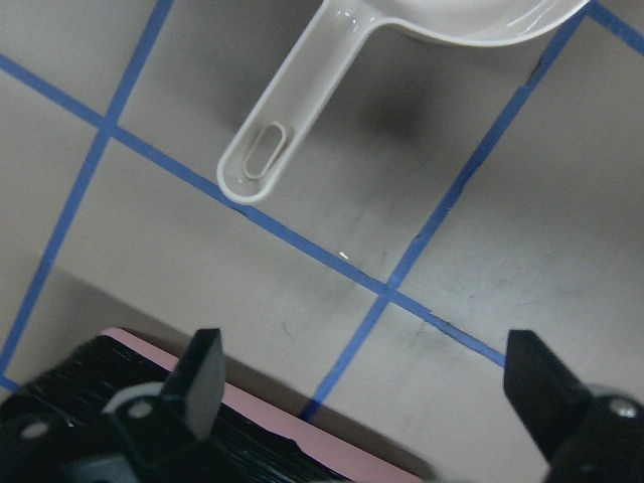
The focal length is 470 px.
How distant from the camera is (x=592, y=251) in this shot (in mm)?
327

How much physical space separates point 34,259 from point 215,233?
140 millimetres

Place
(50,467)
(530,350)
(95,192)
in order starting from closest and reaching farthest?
(50,467)
(530,350)
(95,192)

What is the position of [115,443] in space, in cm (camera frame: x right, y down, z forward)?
(-4.1, 4.0, 9.0)

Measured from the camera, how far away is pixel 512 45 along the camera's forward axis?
0.306 m

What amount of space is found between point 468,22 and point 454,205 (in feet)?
0.391

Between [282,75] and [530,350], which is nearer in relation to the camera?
[530,350]

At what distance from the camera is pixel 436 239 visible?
33.1 centimetres

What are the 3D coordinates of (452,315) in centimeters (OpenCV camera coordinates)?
(9.2, 5.5, 33.9)

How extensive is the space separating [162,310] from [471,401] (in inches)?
9.49

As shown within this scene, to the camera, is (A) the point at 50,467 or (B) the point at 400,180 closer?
(A) the point at 50,467

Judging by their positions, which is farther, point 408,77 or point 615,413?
point 408,77

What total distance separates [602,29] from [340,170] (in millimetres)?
194

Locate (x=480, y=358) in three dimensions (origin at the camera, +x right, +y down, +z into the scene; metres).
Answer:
(0.114, 0.087, 0.343)

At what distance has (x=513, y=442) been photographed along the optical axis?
0.353 m

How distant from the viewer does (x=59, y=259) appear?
1.137ft

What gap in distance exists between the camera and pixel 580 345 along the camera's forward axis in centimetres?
33.9

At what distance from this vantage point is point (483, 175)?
0.322 metres

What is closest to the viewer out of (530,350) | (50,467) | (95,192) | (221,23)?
(50,467)

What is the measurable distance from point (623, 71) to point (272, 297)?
0.284 meters

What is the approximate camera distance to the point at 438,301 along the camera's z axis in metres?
0.338

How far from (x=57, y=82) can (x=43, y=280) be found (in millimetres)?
146

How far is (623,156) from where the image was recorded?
12.43 inches
